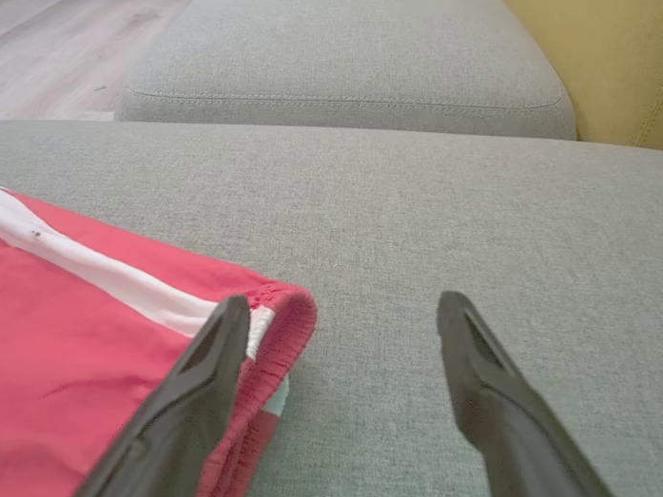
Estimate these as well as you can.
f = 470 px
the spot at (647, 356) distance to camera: 21 centimetres
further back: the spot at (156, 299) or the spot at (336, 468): the spot at (156, 299)
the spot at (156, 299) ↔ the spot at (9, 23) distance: 220 centimetres
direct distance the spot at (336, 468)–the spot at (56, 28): 211 centimetres
